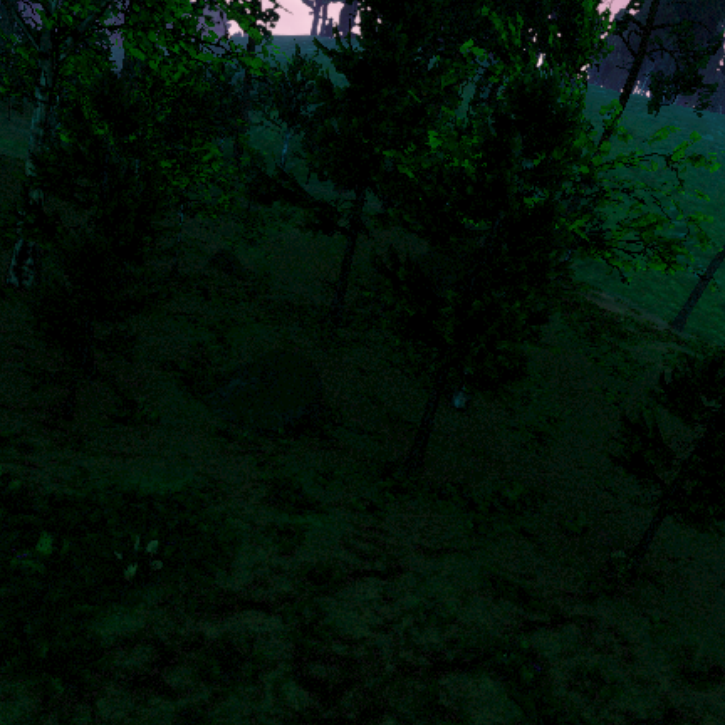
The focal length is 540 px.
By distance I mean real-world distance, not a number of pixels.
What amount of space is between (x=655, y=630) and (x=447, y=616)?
4424mm

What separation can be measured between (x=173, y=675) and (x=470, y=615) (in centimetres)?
453

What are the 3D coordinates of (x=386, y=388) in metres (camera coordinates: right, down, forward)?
(0.86, 0.95, 18.15)

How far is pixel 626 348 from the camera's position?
75.5 feet

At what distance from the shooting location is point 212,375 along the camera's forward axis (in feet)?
50.1

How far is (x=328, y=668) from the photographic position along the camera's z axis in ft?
21.6

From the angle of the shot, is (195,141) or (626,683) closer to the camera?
(626,683)

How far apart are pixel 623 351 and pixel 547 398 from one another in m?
4.95

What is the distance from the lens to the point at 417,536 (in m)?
10.2

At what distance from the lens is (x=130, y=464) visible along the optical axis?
33.1 feet

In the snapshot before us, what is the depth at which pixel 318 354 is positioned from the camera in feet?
60.5

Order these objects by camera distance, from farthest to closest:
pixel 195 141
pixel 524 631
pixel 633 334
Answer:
1. pixel 633 334
2. pixel 195 141
3. pixel 524 631

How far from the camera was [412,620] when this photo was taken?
25.6 feet

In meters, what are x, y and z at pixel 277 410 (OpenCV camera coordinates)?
(-2.01, 1.22, 13.27)

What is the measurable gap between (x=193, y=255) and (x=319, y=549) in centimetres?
2102

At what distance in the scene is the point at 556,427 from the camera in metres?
19.0

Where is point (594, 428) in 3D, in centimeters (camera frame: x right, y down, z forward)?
(853, 244, 1875)

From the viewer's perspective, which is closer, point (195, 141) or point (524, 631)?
point (524, 631)

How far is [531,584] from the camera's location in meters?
9.47

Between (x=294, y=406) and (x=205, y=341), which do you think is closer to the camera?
(x=294, y=406)

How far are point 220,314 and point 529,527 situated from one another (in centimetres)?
1347

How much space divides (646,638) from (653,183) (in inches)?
2595

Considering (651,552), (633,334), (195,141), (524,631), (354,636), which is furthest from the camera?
(633,334)
